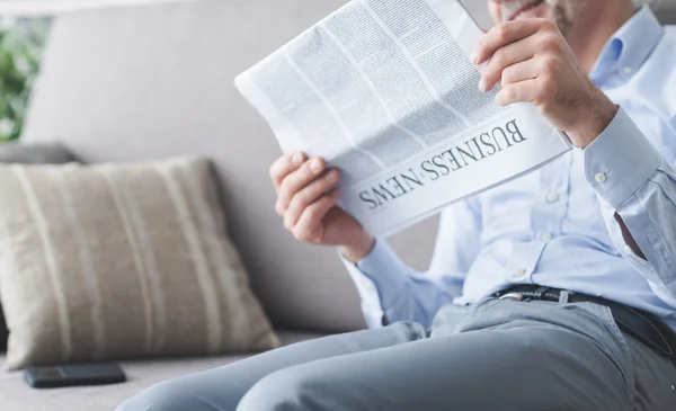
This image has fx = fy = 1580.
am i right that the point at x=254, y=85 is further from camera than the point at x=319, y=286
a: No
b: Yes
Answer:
a: No
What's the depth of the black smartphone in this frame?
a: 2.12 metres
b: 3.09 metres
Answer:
a: 2.12 metres
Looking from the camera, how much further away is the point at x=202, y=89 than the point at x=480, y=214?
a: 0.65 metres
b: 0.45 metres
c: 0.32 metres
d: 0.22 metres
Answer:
b: 0.45 metres
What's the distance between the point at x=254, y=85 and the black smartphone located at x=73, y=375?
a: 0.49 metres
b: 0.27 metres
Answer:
a: 0.49 metres
